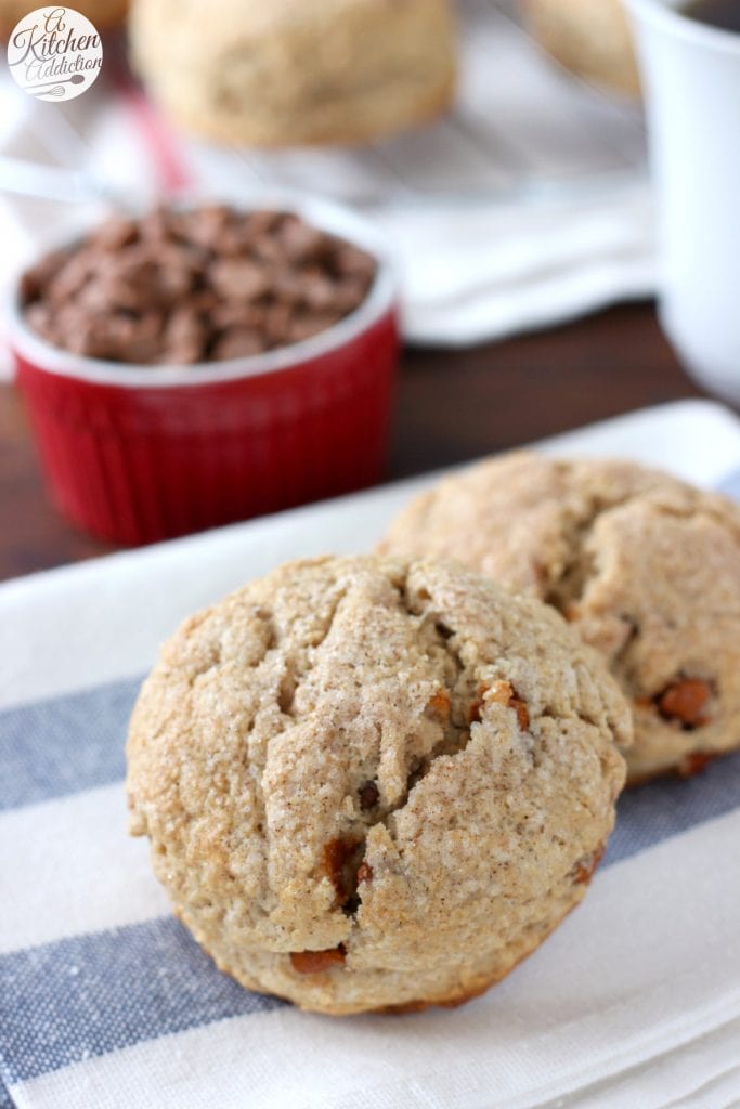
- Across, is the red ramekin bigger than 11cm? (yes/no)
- No
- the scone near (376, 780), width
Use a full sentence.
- Width-wise, the scone near (376, 780) comes in at 7.1cm.
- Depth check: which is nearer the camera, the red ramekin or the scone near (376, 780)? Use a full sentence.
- Of the red ramekin and the scone near (376, 780), nearest the camera position is the scone.
